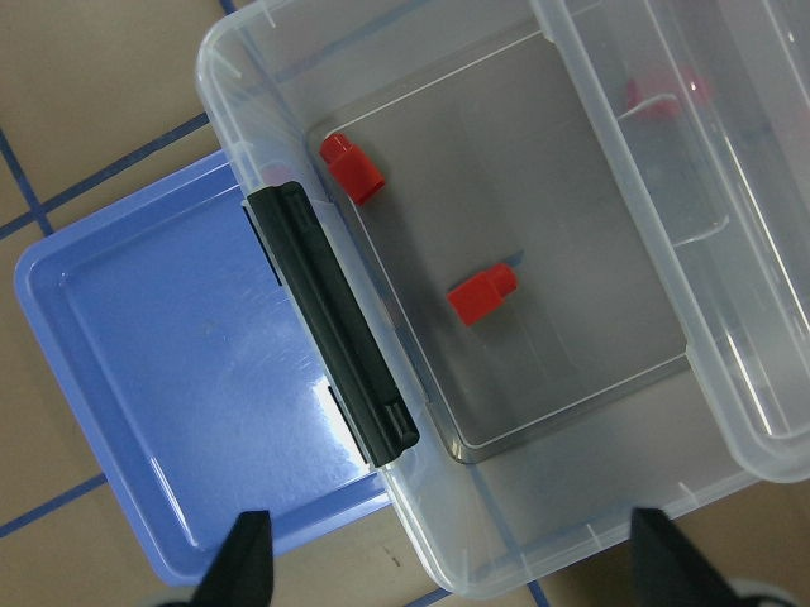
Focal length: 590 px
(1) If the blue tray @ (181, 354) is the target, which direction of camera turn would correct the aim, right or left?
Solution: left
(2) Which of the image's two halves, right or left, should you print if you want the part of the blue tray @ (181, 354) in the print?
Solution: left
